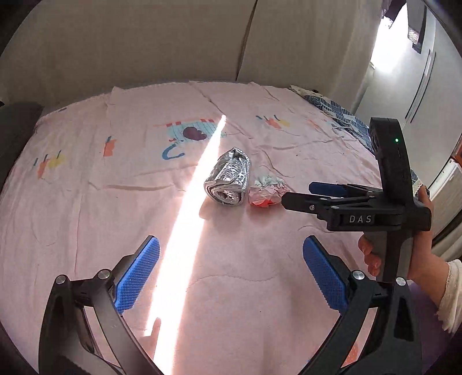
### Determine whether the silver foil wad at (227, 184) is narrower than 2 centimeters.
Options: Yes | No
No

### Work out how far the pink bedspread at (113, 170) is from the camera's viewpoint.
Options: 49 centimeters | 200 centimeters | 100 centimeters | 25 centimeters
25 centimeters

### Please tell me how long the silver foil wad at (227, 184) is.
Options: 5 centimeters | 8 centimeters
8 centimeters

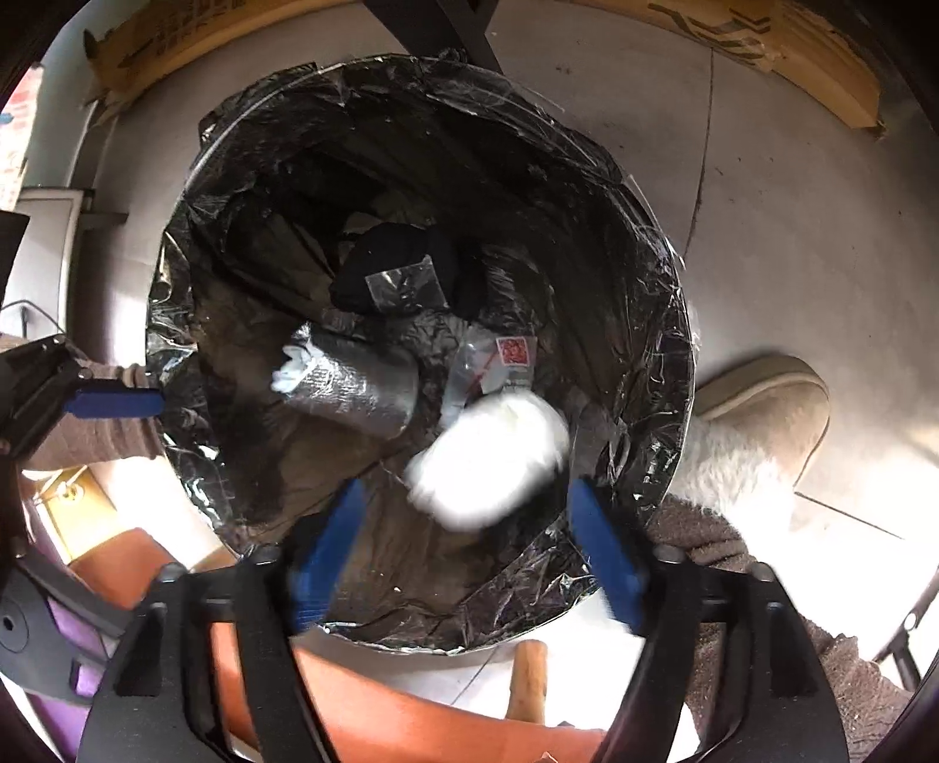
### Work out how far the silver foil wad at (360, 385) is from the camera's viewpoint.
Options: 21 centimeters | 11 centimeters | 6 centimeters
21 centimeters

